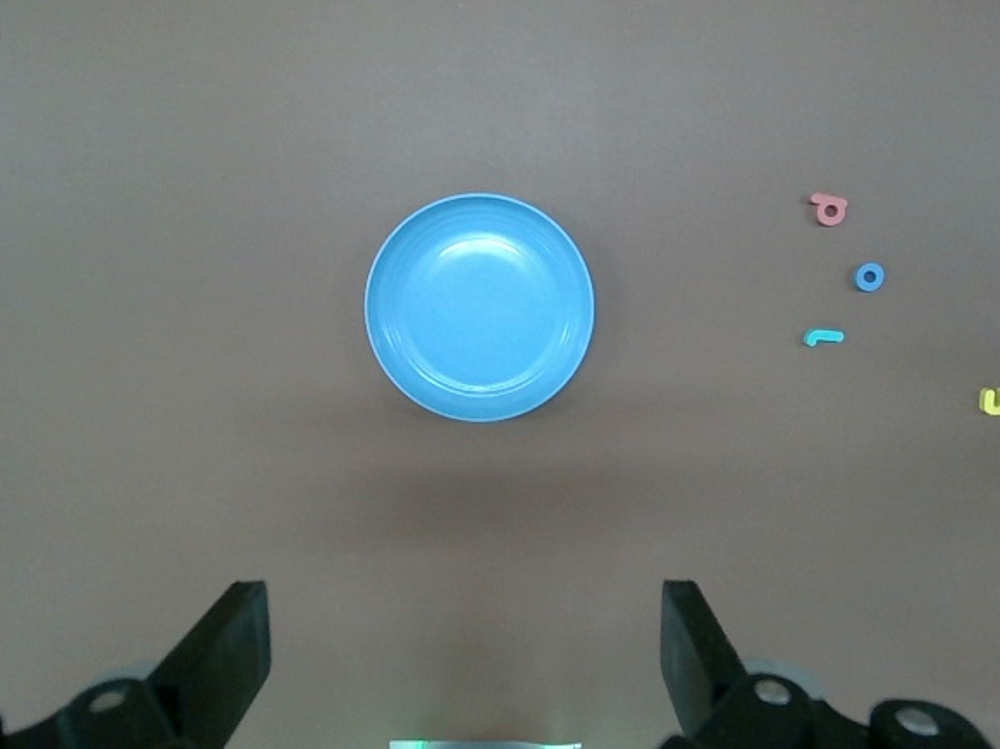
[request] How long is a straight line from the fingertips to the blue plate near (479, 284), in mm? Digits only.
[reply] 441
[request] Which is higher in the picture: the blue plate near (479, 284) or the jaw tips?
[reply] the blue plate near (479, 284)
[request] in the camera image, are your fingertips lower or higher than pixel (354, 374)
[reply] lower
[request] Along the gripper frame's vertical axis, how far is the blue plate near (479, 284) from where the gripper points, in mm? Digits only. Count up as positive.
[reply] 76
